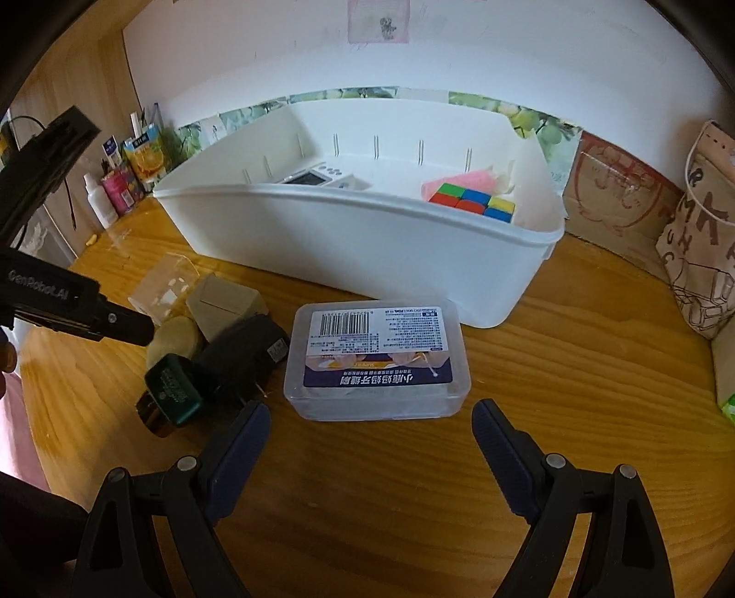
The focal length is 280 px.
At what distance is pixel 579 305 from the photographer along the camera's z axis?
0.18m

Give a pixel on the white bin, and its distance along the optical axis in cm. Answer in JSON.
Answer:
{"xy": [368, 244], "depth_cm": 14.4}

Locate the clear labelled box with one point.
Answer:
(377, 361)

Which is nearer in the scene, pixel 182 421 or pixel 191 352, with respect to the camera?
pixel 182 421

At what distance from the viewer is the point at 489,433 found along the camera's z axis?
91 mm

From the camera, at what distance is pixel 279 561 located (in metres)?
0.10

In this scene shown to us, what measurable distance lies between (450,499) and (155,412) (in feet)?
0.53

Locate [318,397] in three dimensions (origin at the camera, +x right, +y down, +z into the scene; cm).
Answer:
(-2.4, 3.1, 12.0)

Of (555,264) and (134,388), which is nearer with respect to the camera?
(134,388)

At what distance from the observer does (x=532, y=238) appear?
0.10m

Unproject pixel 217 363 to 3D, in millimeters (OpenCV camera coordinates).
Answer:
(-87, 21, 141)

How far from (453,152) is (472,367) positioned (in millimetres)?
257

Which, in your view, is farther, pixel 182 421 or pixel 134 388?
pixel 134 388

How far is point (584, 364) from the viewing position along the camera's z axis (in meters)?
0.15

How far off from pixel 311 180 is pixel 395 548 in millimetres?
295

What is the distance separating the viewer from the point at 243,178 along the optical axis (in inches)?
10.68

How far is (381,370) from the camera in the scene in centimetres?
12.5

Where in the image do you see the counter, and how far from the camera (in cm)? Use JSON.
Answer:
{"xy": [574, 377], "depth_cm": 14.6}

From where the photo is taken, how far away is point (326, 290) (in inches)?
7.78

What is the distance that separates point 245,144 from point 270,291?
20.1cm
